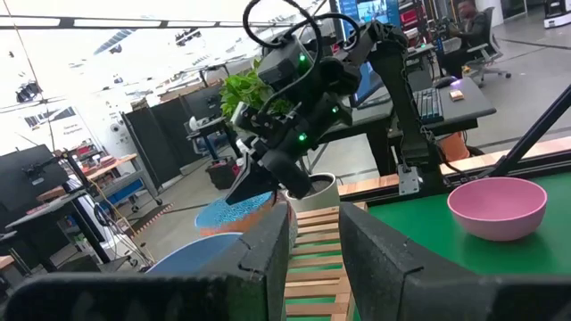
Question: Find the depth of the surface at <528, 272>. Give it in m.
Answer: Roughly 0.45 m.

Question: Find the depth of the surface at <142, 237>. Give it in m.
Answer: Roughly 3.74 m.

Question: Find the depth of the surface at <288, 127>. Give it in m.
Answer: Roughly 0.39 m.

